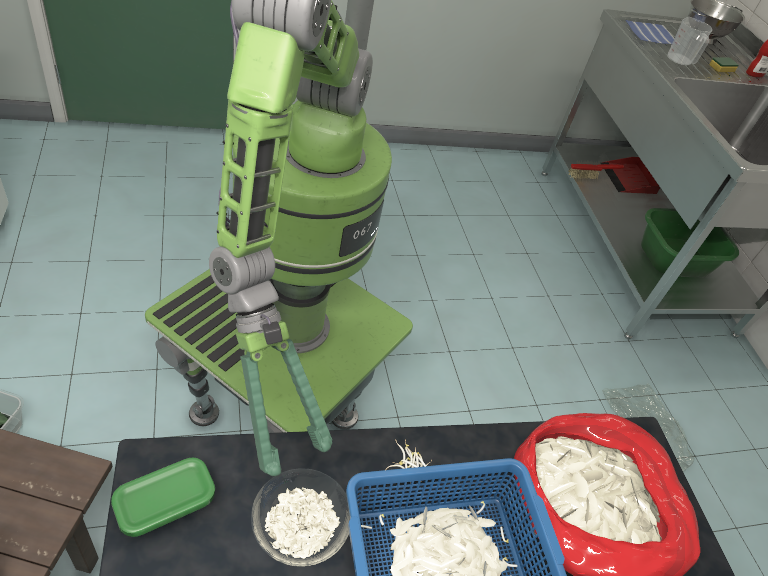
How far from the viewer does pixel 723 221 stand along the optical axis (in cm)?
229.4

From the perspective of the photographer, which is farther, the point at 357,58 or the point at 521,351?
the point at 521,351

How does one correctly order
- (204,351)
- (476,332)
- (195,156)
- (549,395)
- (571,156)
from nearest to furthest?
1. (204,351)
2. (549,395)
3. (476,332)
4. (195,156)
5. (571,156)

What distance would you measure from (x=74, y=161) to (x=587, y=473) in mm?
2622

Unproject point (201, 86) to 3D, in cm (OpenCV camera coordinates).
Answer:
(-88.2, -97.4, 305.8)

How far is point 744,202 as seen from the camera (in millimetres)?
2231

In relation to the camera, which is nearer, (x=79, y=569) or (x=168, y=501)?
(x=168, y=501)

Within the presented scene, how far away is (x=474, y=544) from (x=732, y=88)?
2259 mm

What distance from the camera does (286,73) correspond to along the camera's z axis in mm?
797

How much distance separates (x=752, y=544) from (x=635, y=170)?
1.870 meters

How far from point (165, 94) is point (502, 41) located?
1664mm

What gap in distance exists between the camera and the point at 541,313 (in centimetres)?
273.1

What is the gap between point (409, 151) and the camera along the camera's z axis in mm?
3412

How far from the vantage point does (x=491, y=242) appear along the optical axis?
3.003 m

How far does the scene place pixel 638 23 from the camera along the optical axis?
2.810m

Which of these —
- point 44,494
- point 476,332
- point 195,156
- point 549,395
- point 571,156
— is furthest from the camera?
point 571,156

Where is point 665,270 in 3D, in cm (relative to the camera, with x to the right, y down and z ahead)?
(120.8, -7.5, 271.6)

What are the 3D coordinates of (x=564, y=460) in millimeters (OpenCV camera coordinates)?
(368, 352, 1290)

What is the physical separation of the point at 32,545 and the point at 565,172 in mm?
3042

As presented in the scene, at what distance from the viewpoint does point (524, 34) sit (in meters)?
3.105

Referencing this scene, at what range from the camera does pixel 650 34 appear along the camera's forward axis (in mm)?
2746

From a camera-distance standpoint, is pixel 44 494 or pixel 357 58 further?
pixel 44 494

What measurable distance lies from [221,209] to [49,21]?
2.422 m
